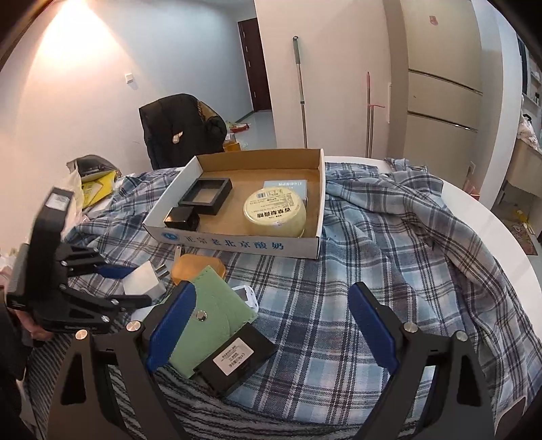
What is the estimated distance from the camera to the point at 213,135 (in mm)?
1343

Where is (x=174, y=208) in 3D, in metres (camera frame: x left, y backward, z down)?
(0.140, -0.282, -0.026)

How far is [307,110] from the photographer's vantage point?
1.413 metres

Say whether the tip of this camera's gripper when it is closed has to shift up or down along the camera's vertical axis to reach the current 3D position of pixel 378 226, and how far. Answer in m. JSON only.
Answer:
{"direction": "up", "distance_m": 0.036}

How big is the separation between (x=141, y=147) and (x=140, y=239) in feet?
6.280

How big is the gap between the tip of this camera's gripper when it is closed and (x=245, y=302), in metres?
0.065

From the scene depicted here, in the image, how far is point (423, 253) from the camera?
0.201 metres

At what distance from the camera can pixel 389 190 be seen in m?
0.242

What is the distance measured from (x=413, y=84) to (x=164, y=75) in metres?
2.361

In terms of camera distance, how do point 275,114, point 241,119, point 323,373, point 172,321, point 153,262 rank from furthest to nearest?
point 241,119 → point 275,114 → point 153,262 → point 323,373 → point 172,321

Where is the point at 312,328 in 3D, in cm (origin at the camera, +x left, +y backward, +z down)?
(-3.8, -16.8, 9.2)

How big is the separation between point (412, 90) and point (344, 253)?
1109 mm

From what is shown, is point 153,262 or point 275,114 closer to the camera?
point 153,262

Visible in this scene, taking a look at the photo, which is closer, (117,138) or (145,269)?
(145,269)

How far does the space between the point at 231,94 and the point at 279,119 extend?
2.264 metres

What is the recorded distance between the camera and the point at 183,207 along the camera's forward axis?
278 mm

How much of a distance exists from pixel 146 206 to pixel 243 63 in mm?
4333

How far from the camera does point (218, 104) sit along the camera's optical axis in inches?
109.94

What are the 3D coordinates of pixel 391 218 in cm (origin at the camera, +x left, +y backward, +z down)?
(-16.5, -24.9, -1.0)

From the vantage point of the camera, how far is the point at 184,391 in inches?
4.72

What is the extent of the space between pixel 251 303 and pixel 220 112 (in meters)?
3.377

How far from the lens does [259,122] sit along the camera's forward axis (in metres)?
3.268

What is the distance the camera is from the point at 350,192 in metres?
0.297

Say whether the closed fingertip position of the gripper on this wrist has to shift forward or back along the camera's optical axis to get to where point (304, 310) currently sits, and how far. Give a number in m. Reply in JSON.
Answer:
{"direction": "forward", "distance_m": 0.054}

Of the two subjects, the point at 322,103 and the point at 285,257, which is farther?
the point at 322,103

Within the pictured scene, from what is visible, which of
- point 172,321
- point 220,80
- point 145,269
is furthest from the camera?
point 220,80

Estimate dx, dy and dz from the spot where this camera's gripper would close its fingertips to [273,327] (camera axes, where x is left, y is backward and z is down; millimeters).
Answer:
(-2, -46, 56)
